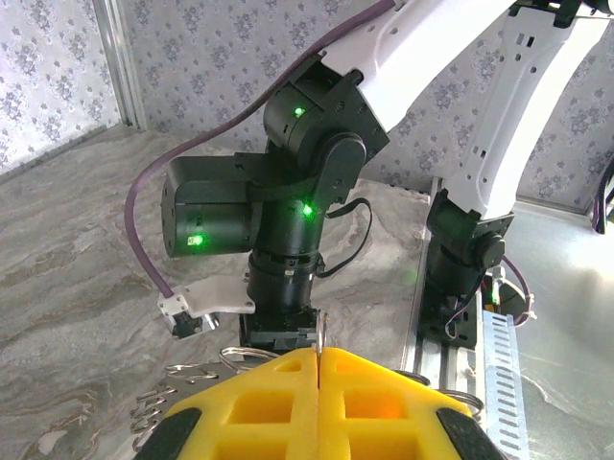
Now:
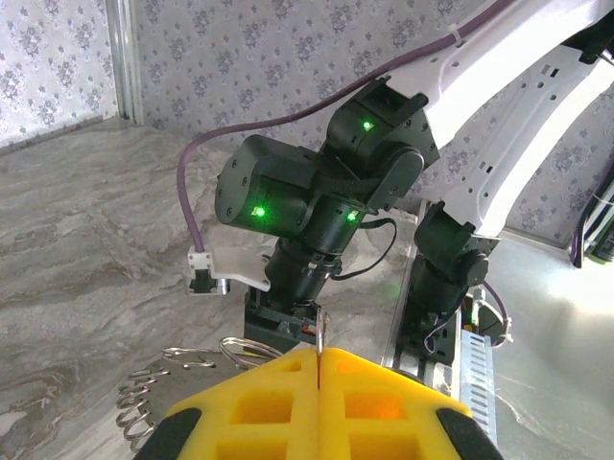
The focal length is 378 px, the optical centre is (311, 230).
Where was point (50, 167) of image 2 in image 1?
[61, 184]
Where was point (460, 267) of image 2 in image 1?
[474, 253]
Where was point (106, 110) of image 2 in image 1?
[108, 119]
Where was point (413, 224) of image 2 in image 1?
[425, 205]
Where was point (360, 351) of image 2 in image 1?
[381, 341]
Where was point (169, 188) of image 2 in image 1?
hidden
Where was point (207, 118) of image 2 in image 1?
[209, 115]
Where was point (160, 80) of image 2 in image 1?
[158, 82]
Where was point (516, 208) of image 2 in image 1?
[531, 178]
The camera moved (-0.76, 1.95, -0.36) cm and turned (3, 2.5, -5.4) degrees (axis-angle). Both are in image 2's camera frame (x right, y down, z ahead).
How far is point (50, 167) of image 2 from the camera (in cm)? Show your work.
Same point in image 1: (61, 184)
Lens distortion: small
Corrected for the turn = (61, 184) rotated by (-3, -2.5, 5.4) degrees = (43, 178)
Disparity in y = 178 - 167 = 11 px
Pixels from centre = 178 - 230 = -52 px
Depth = (focal length × move down - pixels from centre × move ahead) / disparity = (378 × 1.95 - (-52) × (-0.36)) / 11 = (737.1 - 18.72) / 11 = 718.38 / 11 = 65.3 cm
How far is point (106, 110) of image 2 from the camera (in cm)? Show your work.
Same point in image 1: (108, 119)
Lens distortion: small
Corrected for the turn = (108, 119) rotated by (-3, -2.5, 5.4) degrees = (100, 118)
Disparity in y = 118 - 110 = 8 px, too small to triangulate
Depth ≈ 87.1 cm
